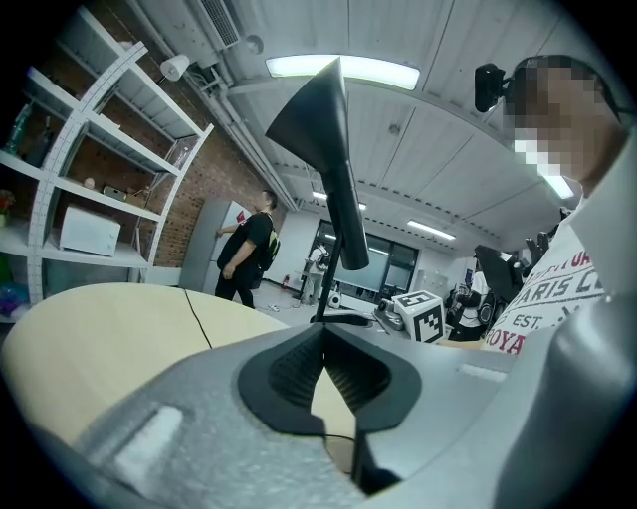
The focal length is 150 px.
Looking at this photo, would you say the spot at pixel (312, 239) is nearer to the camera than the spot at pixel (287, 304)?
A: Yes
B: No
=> B
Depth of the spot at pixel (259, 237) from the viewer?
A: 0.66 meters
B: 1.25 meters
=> B
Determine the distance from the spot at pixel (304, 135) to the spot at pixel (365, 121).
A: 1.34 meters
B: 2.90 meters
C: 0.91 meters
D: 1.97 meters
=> D
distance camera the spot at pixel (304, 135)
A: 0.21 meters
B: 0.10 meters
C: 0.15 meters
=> C
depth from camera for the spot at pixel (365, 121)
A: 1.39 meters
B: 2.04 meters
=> A
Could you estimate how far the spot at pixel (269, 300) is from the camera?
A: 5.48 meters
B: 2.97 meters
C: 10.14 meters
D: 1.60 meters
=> B
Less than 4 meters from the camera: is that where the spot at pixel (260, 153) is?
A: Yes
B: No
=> A
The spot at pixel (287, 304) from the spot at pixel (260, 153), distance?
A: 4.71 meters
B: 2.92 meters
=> B
